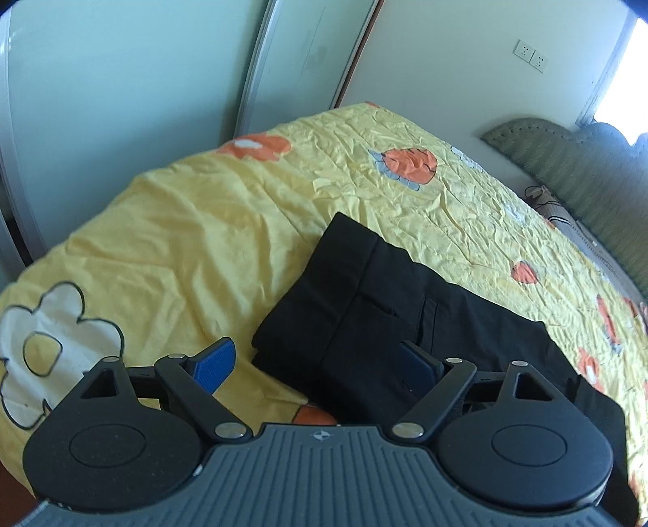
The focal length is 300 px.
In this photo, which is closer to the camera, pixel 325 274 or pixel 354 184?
pixel 325 274

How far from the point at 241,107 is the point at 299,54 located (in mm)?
318

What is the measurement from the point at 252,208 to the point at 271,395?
15.6 cm

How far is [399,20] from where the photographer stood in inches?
41.86

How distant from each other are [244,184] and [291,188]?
5.0 cm

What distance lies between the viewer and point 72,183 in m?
0.464

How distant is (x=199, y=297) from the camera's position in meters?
0.184

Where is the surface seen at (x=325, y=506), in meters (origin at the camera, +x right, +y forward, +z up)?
(0.001, 0.040, -0.040)

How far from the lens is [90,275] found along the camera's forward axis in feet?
0.533

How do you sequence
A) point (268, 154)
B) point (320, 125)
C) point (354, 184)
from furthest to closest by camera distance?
point (320, 125) > point (354, 184) > point (268, 154)

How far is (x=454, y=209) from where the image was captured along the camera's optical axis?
1.392 ft

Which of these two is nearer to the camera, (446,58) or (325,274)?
(325,274)

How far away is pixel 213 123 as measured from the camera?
790 mm

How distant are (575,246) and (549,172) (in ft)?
2.417

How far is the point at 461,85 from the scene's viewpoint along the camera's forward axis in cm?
114.3

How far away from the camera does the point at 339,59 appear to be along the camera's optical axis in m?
1.171

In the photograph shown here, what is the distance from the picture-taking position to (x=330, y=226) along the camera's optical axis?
0.837 ft

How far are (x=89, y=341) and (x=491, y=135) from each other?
5.249 feet

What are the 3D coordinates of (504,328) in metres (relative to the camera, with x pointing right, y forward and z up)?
(0.193, 0.270, -0.060)

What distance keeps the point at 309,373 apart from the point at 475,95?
60.44 inches

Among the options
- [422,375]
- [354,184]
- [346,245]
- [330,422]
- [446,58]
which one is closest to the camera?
[422,375]

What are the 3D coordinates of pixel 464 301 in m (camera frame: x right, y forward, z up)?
(0.138, 0.266, -0.028)

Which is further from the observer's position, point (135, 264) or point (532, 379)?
point (135, 264)
